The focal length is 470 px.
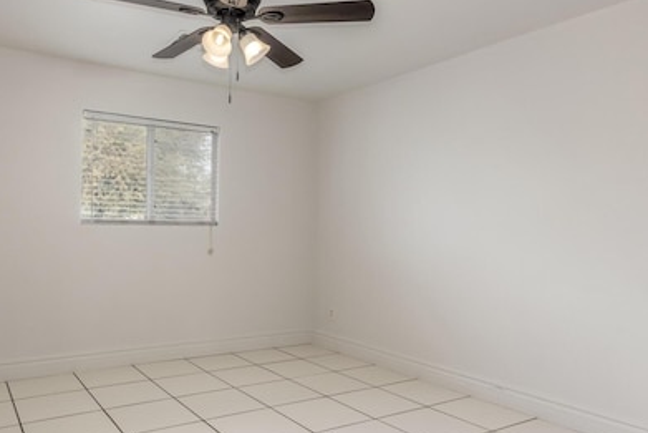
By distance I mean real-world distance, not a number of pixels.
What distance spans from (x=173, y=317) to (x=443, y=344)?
2.21 meters

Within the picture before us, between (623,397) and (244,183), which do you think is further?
(244,183)

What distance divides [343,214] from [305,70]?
1391mm

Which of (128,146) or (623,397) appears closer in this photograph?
(623,397)

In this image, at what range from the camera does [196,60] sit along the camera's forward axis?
11.7 feet

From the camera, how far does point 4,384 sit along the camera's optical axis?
3.08 m

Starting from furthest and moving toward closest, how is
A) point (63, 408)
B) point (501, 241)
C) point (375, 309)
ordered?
point (375, 309)
point (501, 241)
point (63, 408)

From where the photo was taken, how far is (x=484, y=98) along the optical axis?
352cm

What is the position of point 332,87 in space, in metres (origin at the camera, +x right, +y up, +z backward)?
(0.05, 1.17, -4.38)

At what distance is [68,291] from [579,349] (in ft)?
11.4

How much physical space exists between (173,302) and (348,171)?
201cm

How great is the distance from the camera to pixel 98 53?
3372 millimetres

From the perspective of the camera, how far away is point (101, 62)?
356 centimetres

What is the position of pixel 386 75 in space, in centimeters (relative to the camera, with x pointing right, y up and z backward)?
(49, 117, -409)

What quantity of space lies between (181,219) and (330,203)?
147cm

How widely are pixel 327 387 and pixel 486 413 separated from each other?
105 cm

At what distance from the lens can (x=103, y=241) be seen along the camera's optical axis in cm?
362

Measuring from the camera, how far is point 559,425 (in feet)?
9.94

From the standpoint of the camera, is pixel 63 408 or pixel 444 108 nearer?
pixel 63 408

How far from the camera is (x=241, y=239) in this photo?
173 inches

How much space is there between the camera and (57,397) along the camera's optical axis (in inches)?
114

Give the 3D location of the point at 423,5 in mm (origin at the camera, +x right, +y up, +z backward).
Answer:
(546, 1203, -2848)

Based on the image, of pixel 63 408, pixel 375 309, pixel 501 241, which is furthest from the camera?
pixel 375 309
